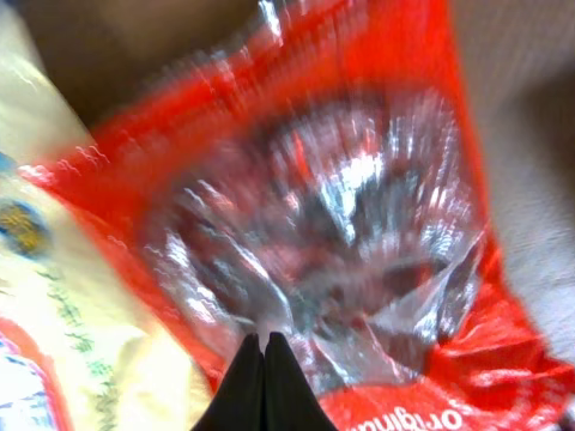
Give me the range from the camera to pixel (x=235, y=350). 123 mm
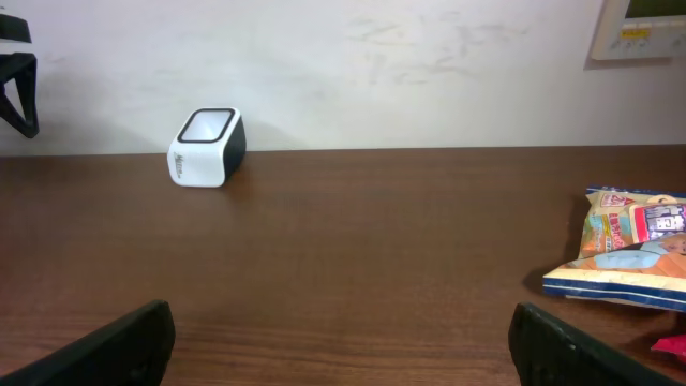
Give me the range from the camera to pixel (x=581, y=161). 545 mm
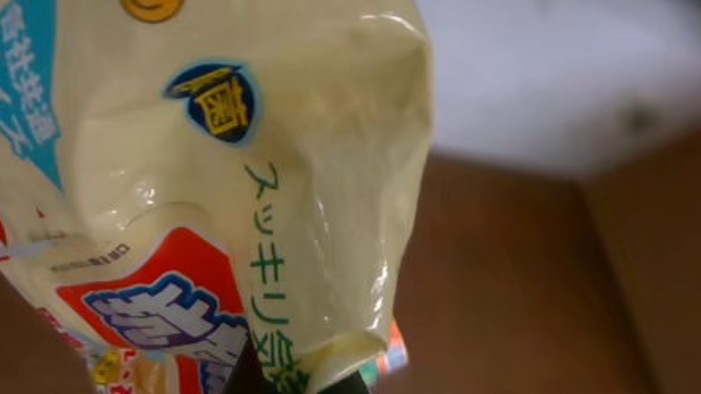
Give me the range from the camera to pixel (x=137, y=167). 109 mm
